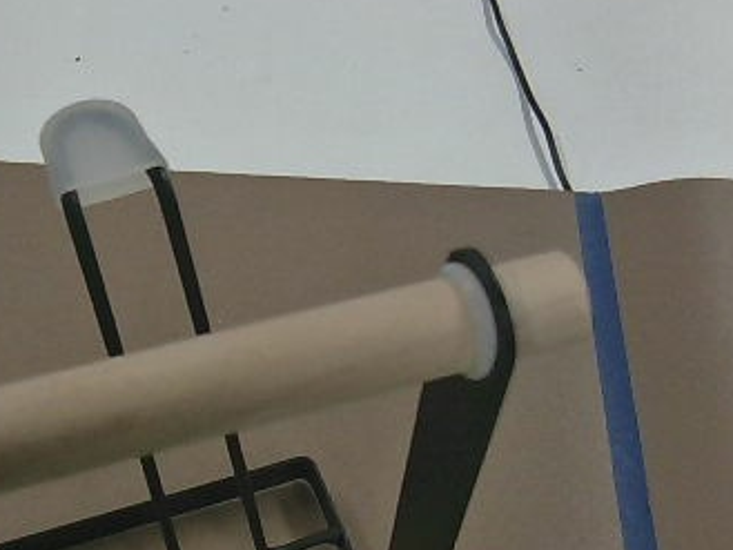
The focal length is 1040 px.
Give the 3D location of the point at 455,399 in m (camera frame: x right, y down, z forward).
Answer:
(0.014, 0.019, 0.161)

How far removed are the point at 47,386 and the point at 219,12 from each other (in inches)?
20.44

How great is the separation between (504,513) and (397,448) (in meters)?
0.04

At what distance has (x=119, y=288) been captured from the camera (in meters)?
0.36

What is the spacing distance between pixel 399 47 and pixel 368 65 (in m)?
0.02

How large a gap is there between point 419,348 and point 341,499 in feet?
0.62

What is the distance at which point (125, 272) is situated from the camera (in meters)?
0.36

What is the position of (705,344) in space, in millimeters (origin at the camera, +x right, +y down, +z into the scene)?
(117, 24, 368)

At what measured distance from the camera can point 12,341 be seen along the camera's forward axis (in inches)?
13.50

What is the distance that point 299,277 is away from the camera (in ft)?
1.22

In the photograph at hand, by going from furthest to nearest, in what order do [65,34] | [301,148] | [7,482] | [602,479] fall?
[65,34] > [301,148] > [602,479] > [7,482]

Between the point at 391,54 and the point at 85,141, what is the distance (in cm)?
43.6

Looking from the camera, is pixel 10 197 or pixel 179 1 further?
pixel 179 1

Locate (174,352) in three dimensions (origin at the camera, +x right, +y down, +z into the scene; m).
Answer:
(-0.025, 0.010, 0.134)

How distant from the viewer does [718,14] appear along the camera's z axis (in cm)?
65.1

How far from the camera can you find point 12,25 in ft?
1.96

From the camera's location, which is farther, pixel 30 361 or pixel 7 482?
pixel 30 361

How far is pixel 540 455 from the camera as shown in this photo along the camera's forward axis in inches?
13.18

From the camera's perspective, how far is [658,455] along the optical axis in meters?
0.34

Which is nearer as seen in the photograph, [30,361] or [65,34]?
[30,361]

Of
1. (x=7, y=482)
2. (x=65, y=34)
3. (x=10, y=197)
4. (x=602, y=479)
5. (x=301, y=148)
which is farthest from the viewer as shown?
(x=65, y=34)

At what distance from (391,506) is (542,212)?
138mm

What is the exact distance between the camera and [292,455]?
326mm
